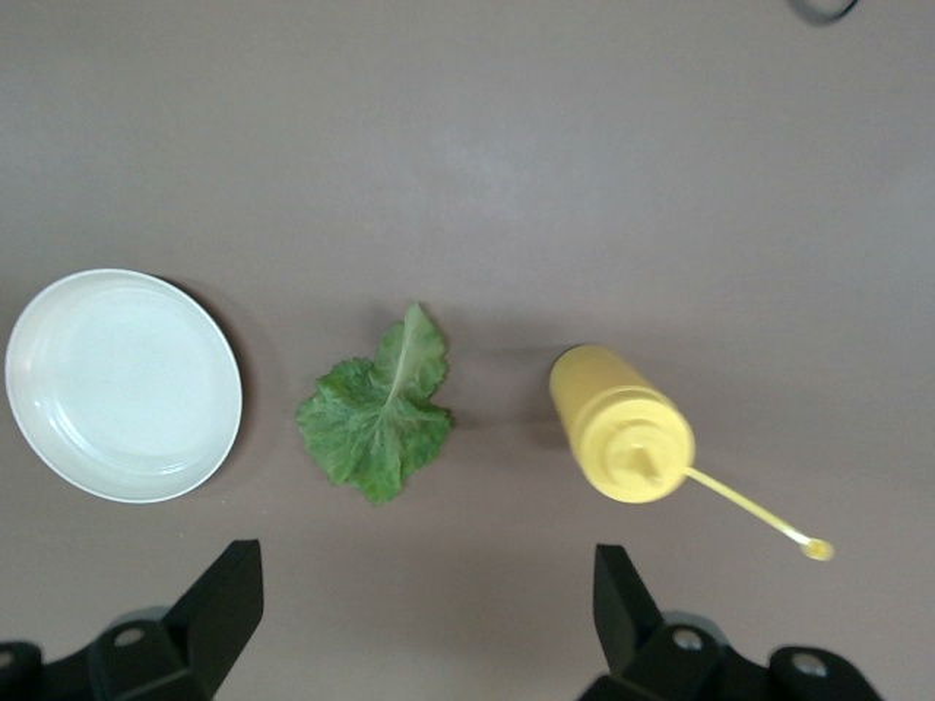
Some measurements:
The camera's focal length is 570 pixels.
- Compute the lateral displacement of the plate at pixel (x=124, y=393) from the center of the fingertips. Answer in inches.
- 11.2 in to the left
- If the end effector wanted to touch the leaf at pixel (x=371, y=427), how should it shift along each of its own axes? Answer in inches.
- 2.7 in to the left, 1.4 in down, 11.8 in forward
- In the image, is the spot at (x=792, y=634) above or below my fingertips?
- Below
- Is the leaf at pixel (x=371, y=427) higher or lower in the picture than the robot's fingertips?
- Higher
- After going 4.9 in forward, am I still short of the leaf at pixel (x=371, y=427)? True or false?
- True
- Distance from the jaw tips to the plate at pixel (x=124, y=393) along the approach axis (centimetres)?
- 32.2 cm
